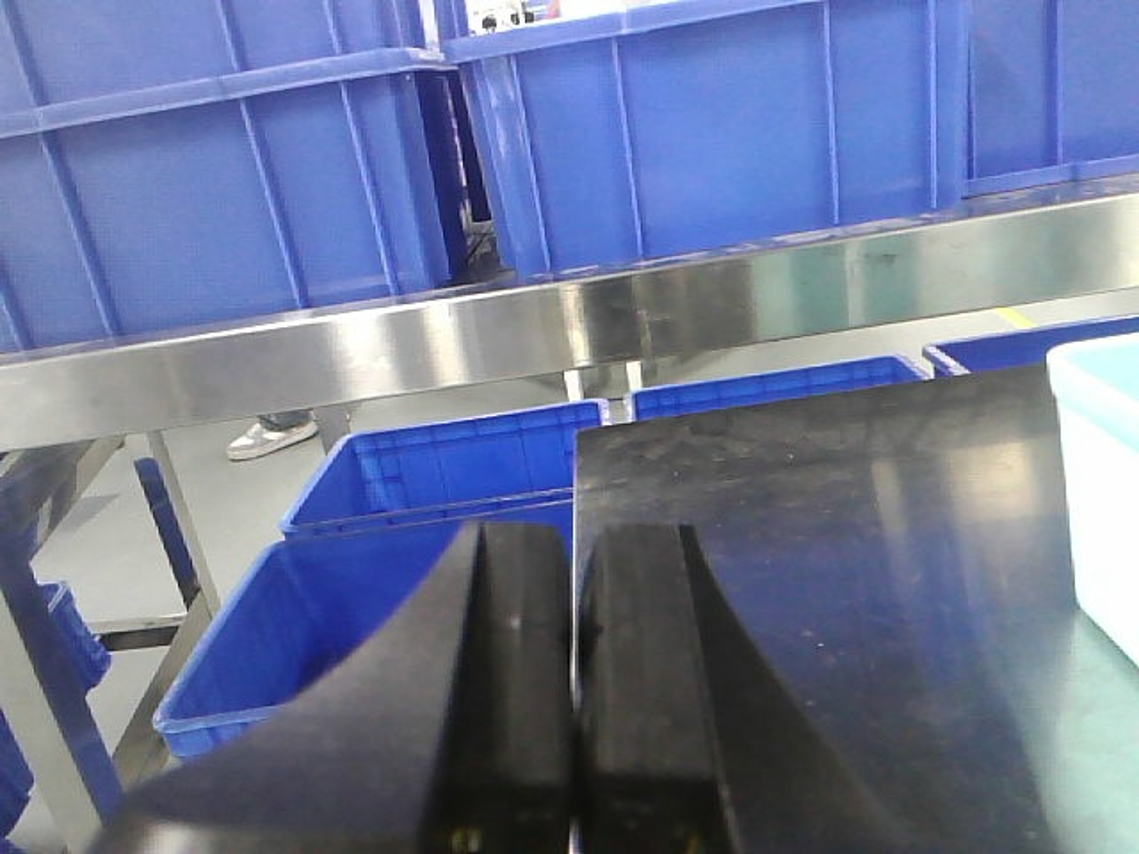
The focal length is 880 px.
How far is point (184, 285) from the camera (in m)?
0.62
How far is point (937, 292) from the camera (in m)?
0.55
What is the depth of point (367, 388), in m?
0.59
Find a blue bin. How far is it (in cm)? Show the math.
Position in the image: (686, 125)
Edges: (482, 159), (966, 81)
Size in pixels = sqrt((966 - 482)^2 + (159 - 81)^2) = 490 px
Physical size: about 32.0 cm
Depth = focal length * physical size / size in pixels = 880 * 32.0 / 490 = 57.5 cm
